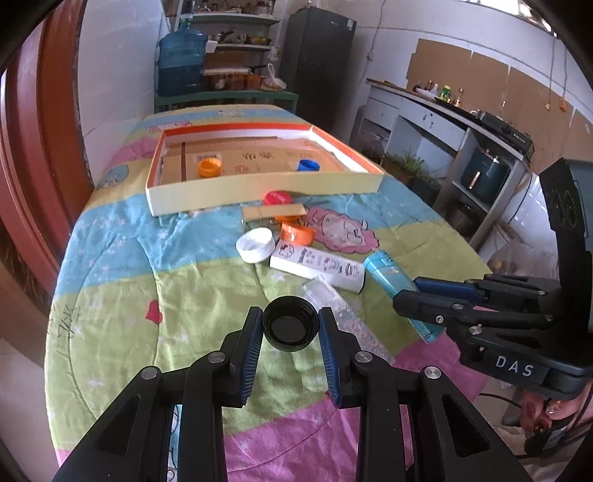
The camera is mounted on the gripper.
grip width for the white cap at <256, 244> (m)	0.031
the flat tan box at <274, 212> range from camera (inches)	8.2
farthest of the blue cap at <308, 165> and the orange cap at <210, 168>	blue cap
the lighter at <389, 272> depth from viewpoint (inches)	6.3
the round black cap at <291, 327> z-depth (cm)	12.3
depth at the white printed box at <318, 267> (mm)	178
